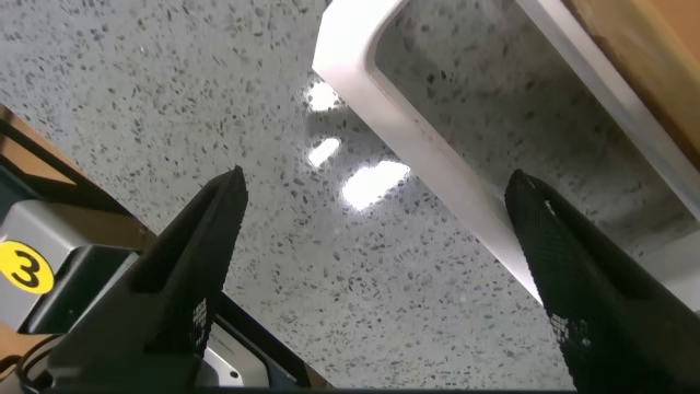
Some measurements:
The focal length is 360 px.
Q: Which one is closer up, the spot at pixel (30, 59) or the handle near (439, 153)?
A: the handle near (439, 153)
Q: What's the camera depth reading for the spot at pixel (251, 96)?
A: about 156 mm
Q: depth from camera for the spot at pixel (547, 107)
A: about 131 mm
Q: Give the 3D distance separating the spot at pixel (547, 107) and the handle near (439, 153).
A: about 53 mm
Q: What's the depth to the spot at pixel (638, 291)?
A: about 77 mm
Q: Is the distance from the camera to the spot at pixel (132, 336) smaller than the distance from the camera to the spot at pixel (580, 229)? Return a boolean.
A: true
Q: What's the depth to the spot at pixel (515, 204)?
A: about 117 mm
